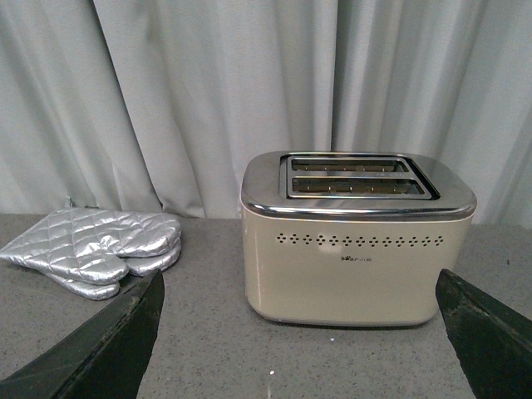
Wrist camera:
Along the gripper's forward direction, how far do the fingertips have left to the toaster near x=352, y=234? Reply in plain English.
19.2 cm in the pointing direction.

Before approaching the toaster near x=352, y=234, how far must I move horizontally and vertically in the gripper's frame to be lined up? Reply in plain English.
Move 7.6 cm to the right and 12.1 cm down.

